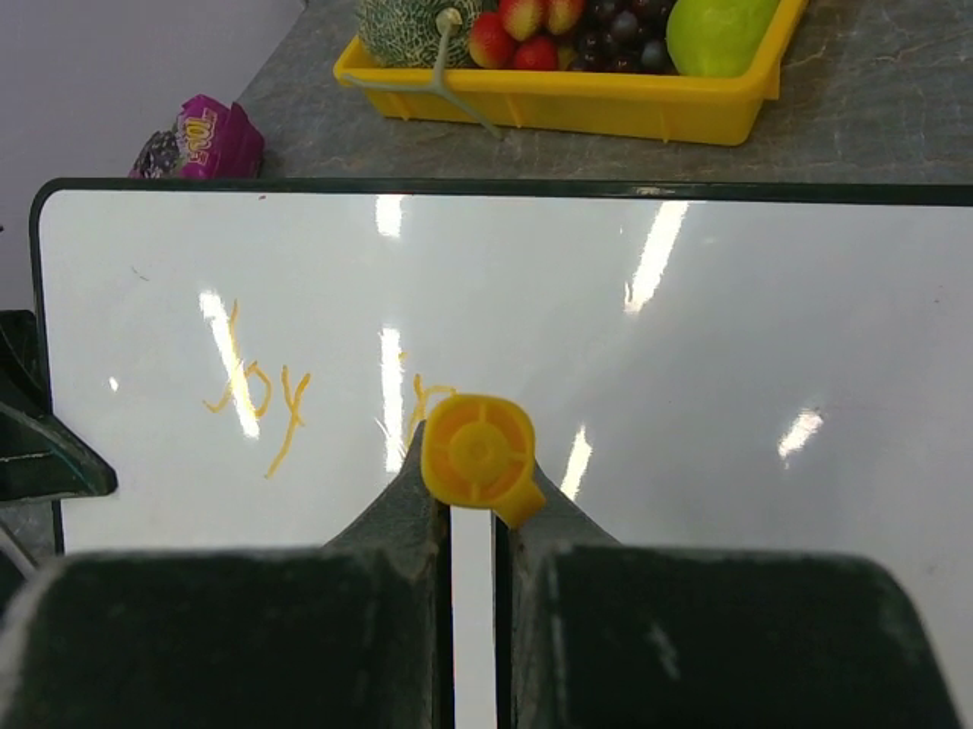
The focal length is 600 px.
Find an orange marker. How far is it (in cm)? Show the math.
Pixel: (479, 450)
Edge pixels: (481, 508), (485, 396)
Size in pixels = √((485 − 481)² + (508 − 396)²) = 112 px
True size ≈ 1.6 cm
Distance from the camera = focal length × true size ÷ size in pixels = 600 × 1.6 ÷ 112 = 8.6 cm
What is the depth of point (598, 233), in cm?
19.4
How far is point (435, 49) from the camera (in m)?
0.480
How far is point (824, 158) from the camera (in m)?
0.374
